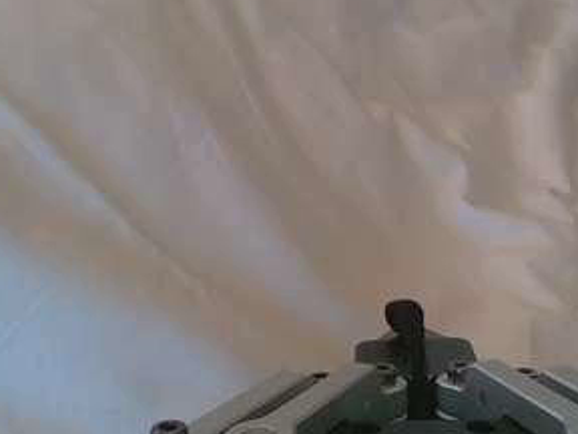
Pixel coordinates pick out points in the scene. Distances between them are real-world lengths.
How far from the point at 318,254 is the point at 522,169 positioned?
0.648 feet

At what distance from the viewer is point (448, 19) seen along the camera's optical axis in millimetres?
581

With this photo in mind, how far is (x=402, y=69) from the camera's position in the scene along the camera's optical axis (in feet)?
1.536

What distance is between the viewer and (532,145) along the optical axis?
0.457 metres

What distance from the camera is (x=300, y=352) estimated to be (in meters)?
0.227

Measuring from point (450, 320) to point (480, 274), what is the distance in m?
0.039

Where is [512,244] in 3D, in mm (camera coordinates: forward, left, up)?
(337, -97, -12)

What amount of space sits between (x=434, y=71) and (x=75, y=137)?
12.59 inches

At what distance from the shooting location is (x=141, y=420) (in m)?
0.189

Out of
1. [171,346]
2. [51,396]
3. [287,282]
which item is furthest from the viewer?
[287,282]

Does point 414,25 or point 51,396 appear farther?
point 414,25

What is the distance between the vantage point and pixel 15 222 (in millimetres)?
196

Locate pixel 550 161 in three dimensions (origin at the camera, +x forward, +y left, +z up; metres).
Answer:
(0.442, -0.150, 0.031)

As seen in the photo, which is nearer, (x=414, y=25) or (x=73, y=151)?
(x=73, y=151)

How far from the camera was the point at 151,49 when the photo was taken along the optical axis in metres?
0.270

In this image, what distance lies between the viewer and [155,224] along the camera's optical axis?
0.224 meters

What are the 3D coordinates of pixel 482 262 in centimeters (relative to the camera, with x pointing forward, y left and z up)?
(32.1, -8.0, -1.9)

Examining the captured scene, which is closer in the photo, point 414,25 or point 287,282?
point 287,282

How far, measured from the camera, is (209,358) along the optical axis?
0.675 feet

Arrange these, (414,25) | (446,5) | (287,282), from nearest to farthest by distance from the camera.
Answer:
1. (287,282)
2. (414,25)
3. (446,5)

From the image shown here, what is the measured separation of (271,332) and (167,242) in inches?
1.51

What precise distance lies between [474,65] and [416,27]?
1.89 inches

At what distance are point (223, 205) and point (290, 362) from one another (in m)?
0.054
